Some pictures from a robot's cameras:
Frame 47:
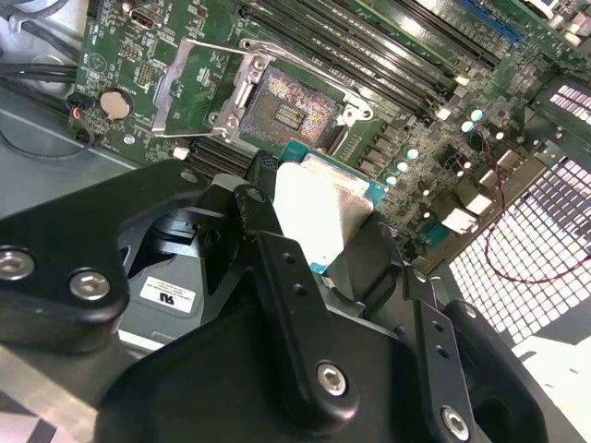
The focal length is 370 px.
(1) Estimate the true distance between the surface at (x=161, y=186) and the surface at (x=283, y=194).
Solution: Approx. 5.5 cm.
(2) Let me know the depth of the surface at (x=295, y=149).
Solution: Approx. 13.4 cm.
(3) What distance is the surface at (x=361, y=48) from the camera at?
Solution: Approx. 23.4 cm.
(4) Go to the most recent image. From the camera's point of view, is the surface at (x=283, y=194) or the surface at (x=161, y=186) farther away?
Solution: The surface at (x=283, y=194).
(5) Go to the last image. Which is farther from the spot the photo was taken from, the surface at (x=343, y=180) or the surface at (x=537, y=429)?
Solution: The surface at (x=343, y=180).
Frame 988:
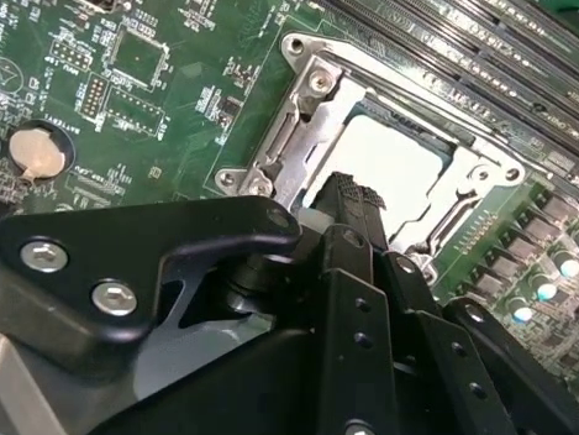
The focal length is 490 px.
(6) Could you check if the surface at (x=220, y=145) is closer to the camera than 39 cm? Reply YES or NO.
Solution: YES.
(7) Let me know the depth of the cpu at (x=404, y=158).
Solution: Approx. 17.5 cm.
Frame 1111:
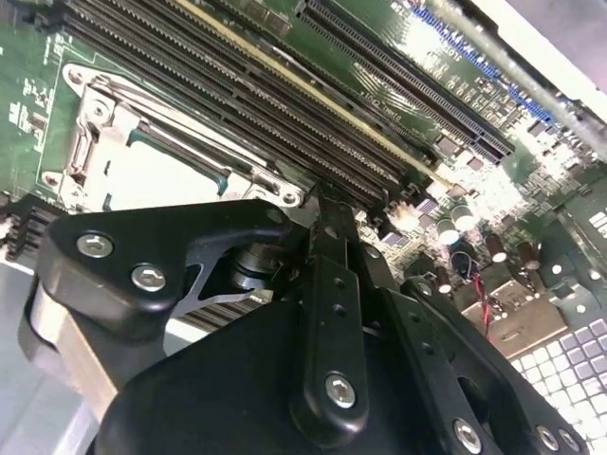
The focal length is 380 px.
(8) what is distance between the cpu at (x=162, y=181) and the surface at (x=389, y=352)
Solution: Approx. 11.6 cm.
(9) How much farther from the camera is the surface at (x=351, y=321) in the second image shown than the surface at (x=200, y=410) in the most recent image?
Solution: 2.9 cm.
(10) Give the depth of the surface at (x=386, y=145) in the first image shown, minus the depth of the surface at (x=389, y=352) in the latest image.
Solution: 18.1 cm.
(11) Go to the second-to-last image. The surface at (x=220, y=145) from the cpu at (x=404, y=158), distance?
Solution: Approx. 6.8 cm.
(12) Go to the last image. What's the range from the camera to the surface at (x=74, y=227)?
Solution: Approx. 7.1 cm.
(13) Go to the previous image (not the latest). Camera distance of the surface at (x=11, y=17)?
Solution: Approx. 16.8 cm.
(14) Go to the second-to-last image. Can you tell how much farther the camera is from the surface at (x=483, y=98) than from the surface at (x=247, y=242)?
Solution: Approx. 6.9 cm.
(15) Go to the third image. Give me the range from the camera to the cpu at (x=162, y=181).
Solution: Approx. 15.7 cm.
